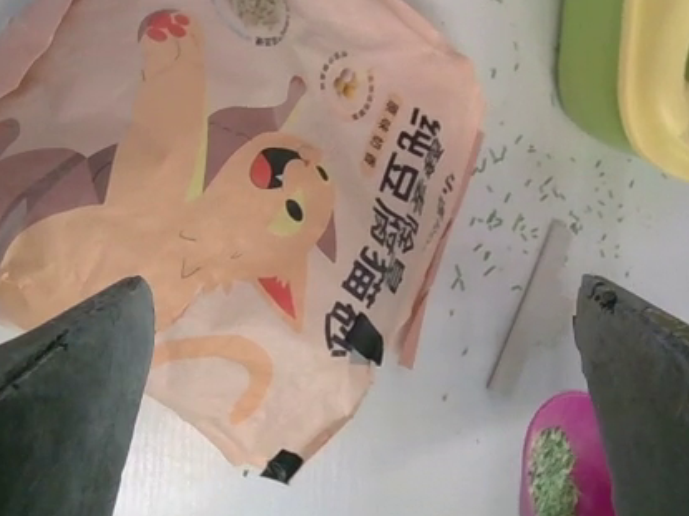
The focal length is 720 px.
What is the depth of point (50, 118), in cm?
29.4
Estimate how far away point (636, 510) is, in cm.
11.5
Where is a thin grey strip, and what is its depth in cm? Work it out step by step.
Location: (528, 306)
Endpoints: (510, 393), (573, 234)
Size in the image = √((573 − 510)² + (393 − 234)²) = 171 px
Actual size ≈ 14.5 cm
Distance = focal length × actual size ÷ size in the image = 720 × 14.5 ÷ 171 = 61.1 cm
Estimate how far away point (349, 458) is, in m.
0.476
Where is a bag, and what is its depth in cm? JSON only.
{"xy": [163, 153], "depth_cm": 30.3}
